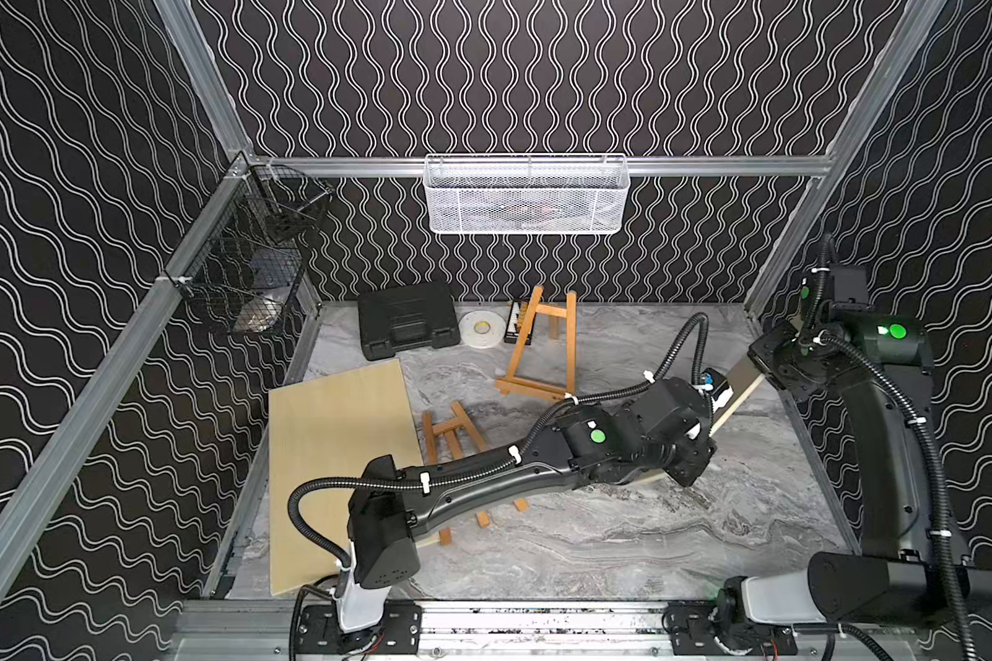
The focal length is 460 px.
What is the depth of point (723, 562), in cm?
83.0
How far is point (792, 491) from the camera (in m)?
0.923
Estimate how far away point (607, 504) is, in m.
0.901
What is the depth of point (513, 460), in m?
0.467
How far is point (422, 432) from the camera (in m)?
0.985
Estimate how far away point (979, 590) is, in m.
0.382
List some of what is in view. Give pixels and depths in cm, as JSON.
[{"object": "white tape roll", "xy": [478, 328], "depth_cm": 117.9}, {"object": "white wire mesh basket", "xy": [550, 189], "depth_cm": 61.1}, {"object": "small black tray box", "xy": [509, 336], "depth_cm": 114.3}, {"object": "black plastic tool case", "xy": [391, 320], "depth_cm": 112.0}]
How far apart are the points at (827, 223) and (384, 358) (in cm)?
103.5
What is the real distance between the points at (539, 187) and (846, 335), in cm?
39.1
